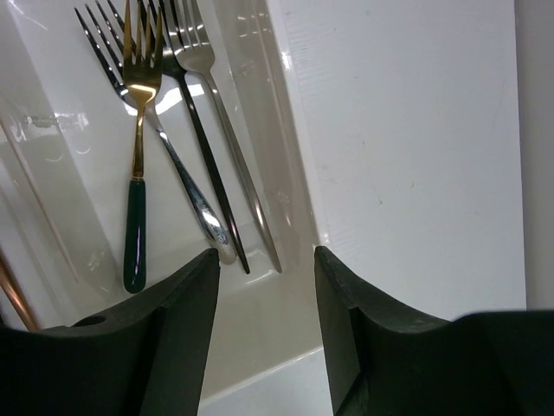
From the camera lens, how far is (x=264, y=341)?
233 mm

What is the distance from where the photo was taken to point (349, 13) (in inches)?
10.59

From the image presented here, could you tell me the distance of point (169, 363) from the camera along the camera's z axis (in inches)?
3.21

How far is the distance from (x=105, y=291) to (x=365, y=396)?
0.225 meters

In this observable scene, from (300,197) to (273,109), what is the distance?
0.053 m

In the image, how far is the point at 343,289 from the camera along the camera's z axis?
9.5cm

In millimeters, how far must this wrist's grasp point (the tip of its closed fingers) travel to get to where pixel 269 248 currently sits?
134

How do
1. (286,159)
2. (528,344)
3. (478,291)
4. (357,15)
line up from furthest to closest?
(478,291)
(357,15)
(286,159)
(528,344)

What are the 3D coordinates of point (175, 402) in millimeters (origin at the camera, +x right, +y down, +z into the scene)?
(-26, 49, 86)

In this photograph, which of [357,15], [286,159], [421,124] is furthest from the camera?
[421,124]

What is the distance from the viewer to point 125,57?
215 millimetres

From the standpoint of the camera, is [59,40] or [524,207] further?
[524,207]

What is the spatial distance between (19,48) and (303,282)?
0.237 metres

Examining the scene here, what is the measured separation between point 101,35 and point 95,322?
20.6cm

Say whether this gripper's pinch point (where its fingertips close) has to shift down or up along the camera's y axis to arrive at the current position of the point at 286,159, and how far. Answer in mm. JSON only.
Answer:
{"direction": "up", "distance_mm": 50}

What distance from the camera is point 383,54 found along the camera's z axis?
28.6 cm

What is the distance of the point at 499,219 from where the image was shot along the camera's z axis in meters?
0.369

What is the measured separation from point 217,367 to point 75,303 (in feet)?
0.365

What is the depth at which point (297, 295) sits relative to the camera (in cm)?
26.3

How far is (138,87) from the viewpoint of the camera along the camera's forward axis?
0.222 m

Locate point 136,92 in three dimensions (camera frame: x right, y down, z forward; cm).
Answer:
(-9.4, -7.8, 22.3)

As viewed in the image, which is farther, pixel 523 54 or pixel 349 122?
pixel 523 54

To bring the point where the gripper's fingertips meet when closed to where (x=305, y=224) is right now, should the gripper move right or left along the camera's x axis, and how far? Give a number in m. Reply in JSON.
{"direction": "right", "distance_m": 0.021}

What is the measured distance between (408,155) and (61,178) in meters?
0.278

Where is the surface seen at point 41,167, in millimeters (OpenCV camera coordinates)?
(-150, -27, 214)

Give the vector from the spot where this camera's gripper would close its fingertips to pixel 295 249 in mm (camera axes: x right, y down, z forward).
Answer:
(18, 9, 102)

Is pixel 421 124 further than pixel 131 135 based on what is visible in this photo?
Yes
